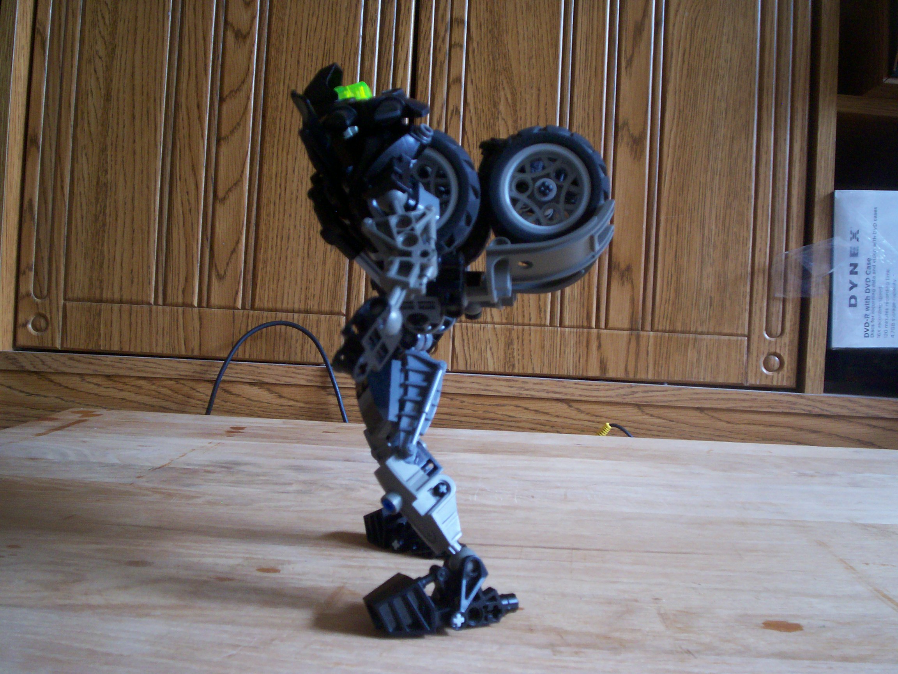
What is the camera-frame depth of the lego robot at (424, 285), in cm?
39.0
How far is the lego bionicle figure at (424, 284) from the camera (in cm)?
39.0
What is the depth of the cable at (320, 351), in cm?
89.0
